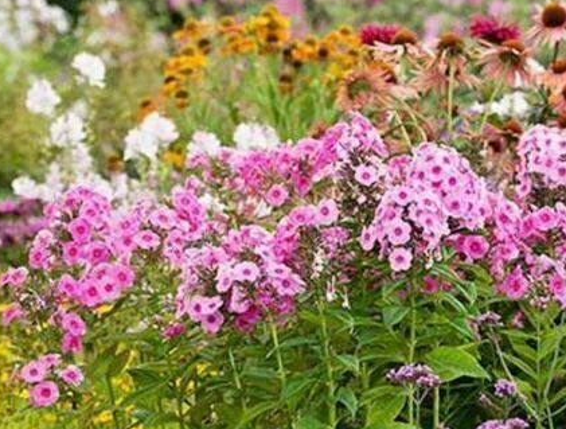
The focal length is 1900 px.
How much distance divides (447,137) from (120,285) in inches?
57.8

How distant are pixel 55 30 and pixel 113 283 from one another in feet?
17.3

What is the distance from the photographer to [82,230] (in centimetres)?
354

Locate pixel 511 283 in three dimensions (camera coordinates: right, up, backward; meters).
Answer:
(0.42, -0.13, -3.53)

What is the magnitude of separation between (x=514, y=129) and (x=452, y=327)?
3.90 ft

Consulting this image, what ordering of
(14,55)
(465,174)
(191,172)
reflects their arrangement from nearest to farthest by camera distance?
(465,174), (191,172), (14,55)

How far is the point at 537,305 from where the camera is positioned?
135 inches

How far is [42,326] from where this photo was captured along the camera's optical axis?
359 centimetres

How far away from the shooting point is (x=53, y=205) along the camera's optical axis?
11.8 ft

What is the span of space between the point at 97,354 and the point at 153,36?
4974 mm

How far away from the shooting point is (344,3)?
31.0ft

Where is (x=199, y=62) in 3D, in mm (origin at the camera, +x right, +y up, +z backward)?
(-257, 468, -5852)

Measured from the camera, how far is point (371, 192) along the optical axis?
3.38m

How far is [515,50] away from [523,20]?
4.79 m

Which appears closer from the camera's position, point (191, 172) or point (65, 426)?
point (65, 426)

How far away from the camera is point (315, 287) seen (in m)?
3.36

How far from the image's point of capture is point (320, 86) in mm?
5955

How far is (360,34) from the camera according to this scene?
4663 mm

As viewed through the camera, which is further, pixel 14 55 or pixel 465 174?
pixel 14 55

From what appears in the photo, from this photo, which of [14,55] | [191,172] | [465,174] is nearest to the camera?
[465,174]

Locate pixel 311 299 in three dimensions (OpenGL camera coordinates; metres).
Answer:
(0.05, -0.15, -3.44)

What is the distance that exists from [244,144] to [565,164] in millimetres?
1537
